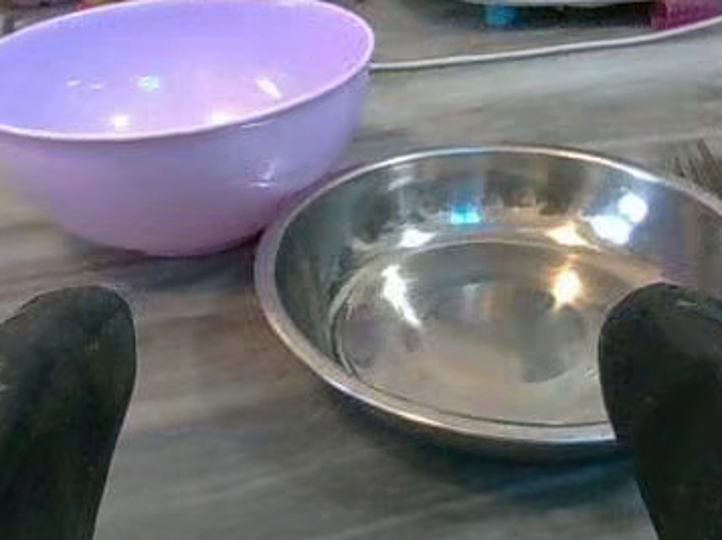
1. Give me the difference in range between the point at (168, 207) and the point at (454, 468), the first being farther. Reply in plain English.
Roughly 3.8 centimeters farther from the camera.
2. camera to the point at (565, 73) longer than camera to the point at (310, 280)?
Yes.
3. Which is closer to where the photo was taken from, the point at (213, 110) or the point at (358, 356)? Reply in plain English.
The point at (358, 356) is nearer the lens.
4. what depth is the point at (83, 261) at
Reply in plain English.
27.6 centimeters or so.
